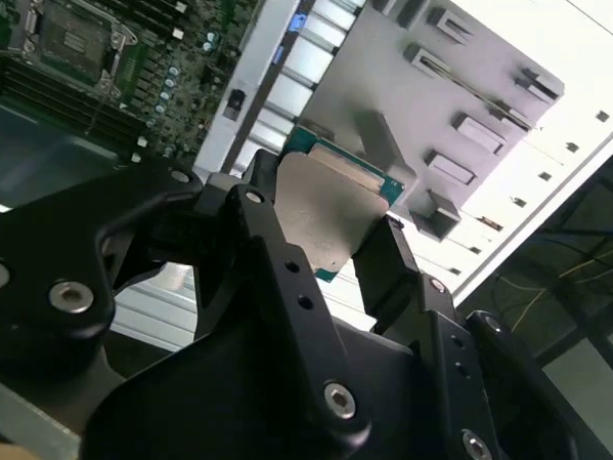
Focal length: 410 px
Query: How far off is the cpu near (330, 209) from whoever took this picture (inches)? Just the number.
Result: 5.7
Query: From where the camera stands, is the spot at pixel (467, 58) or the spot at pixel (587, 324) closer?
Result: spot at pixel (467, 58)
Query: distance from camera to the spot at pixel (212, 417) (inches)? Just the number.
Result: 2.3
